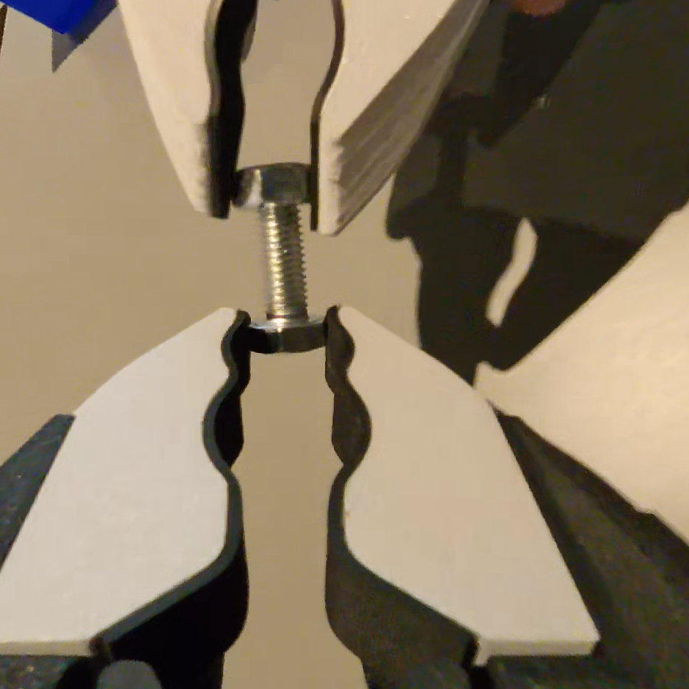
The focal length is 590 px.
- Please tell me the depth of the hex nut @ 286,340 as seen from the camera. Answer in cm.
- Roughly 12.0 cm
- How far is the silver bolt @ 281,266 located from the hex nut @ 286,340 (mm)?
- Roughly 15 mm
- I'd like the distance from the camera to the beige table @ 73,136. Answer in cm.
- Roughly 35.5 cm
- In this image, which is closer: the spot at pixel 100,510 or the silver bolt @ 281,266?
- The spot at pixel 100,510
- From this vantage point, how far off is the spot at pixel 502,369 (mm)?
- Roughly 174 mm
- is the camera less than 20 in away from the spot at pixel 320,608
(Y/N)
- Y
